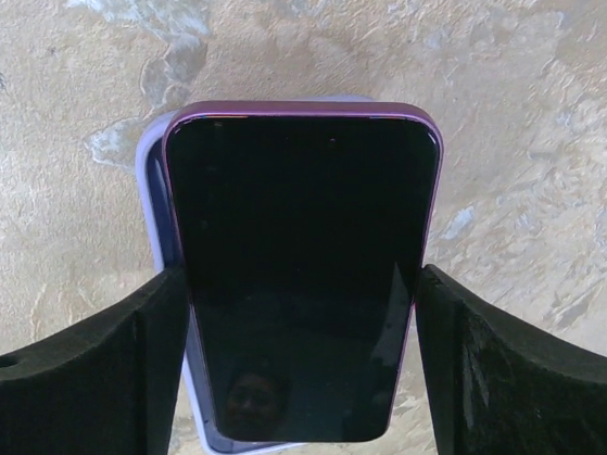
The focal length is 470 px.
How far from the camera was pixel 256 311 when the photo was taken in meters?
0.150

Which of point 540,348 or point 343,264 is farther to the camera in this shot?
point 343,264

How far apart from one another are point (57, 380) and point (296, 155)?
7.8 centimetres

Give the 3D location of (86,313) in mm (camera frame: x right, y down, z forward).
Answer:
(-73, 29, 158)

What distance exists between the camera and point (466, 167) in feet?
0.541

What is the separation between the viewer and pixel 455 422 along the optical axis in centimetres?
10.6

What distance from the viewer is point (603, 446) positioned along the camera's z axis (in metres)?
0.057

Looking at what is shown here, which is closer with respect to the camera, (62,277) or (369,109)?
(369,109)

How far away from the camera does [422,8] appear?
0.132 m

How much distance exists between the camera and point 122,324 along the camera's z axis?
95 mm

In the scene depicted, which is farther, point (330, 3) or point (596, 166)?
point (596, 166)

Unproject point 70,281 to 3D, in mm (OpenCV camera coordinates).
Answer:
(-74, 17, 150)

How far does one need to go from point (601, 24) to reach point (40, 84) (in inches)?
6.58

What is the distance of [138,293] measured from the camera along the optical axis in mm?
117

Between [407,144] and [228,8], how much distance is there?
0.191 feet

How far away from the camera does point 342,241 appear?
139 millimetres

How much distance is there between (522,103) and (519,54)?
1.7 centimetres

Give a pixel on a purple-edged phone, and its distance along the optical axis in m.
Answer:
(300, 273), 0.144 m

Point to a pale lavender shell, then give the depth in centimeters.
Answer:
[153,186], 13.2 centimeters
